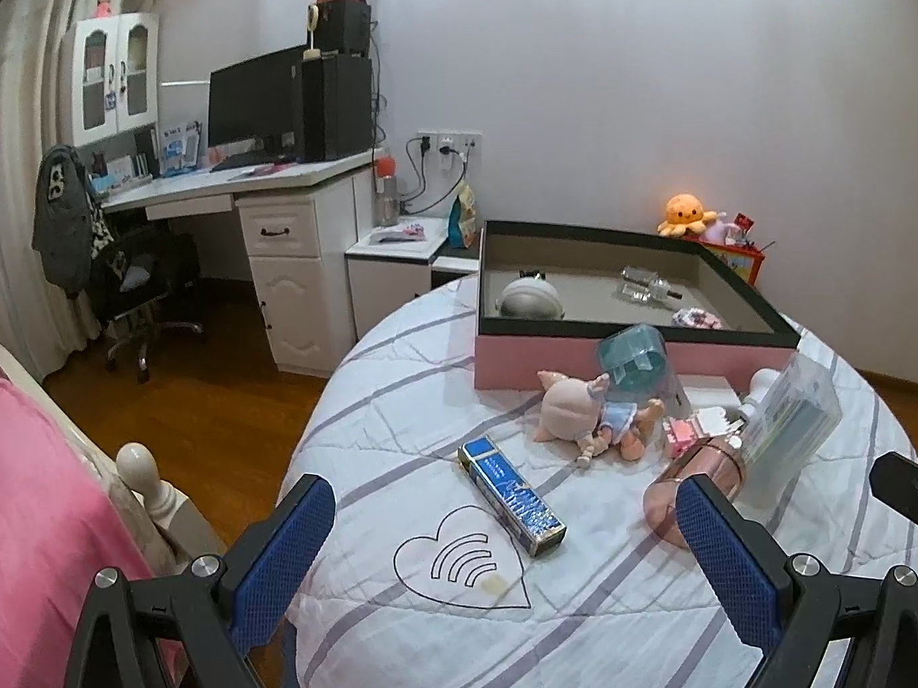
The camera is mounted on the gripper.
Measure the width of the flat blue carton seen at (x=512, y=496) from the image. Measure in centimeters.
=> Roughly 2.3 cm
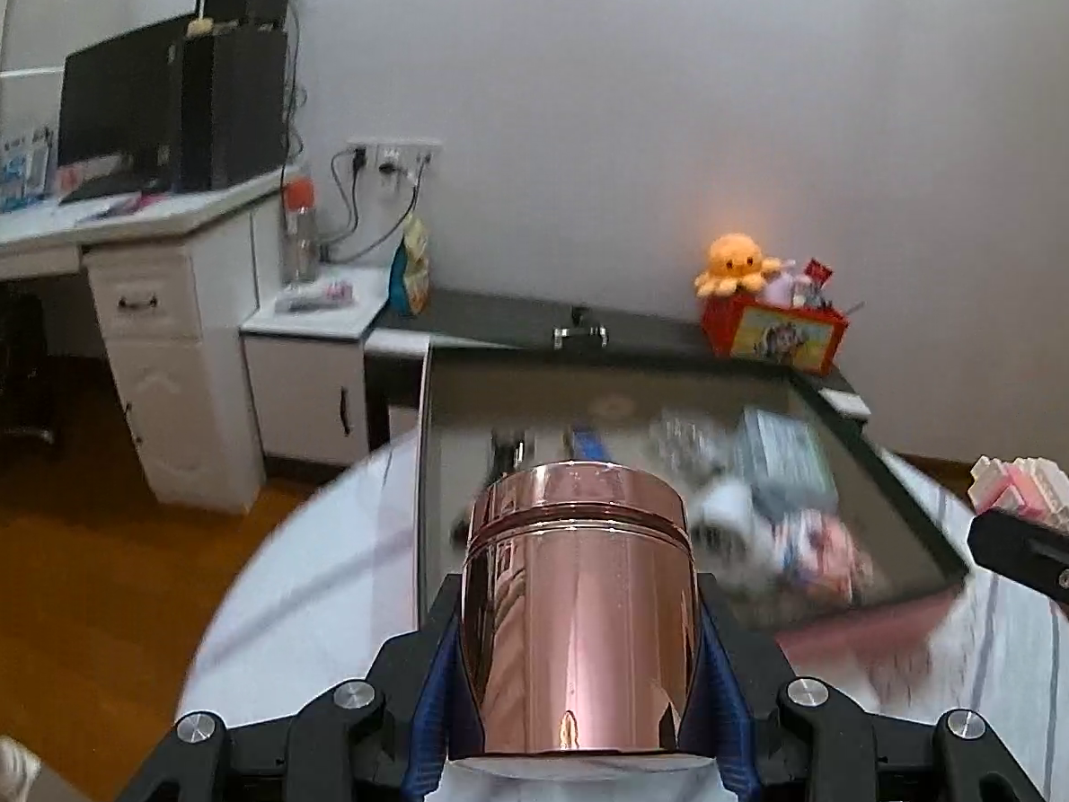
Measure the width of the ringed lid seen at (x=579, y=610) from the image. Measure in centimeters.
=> Roughly 4.0 cm
